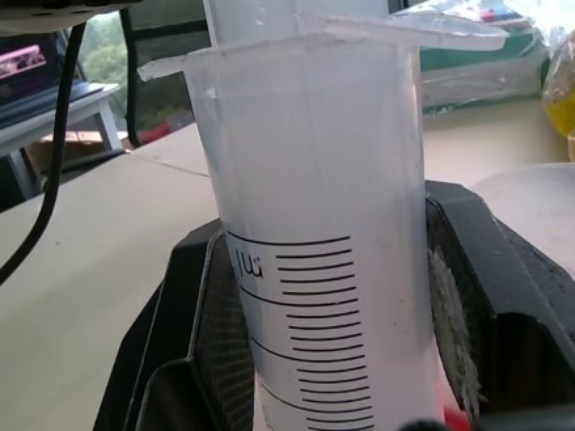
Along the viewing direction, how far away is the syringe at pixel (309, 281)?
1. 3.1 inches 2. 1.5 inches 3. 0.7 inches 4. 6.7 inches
1
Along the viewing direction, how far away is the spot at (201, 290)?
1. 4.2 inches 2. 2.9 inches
2
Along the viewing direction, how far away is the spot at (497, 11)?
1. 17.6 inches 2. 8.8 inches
1
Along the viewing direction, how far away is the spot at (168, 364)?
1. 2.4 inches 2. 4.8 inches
1
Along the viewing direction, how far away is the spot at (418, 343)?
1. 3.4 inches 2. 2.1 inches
1
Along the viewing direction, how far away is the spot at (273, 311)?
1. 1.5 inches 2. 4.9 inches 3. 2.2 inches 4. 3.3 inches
4
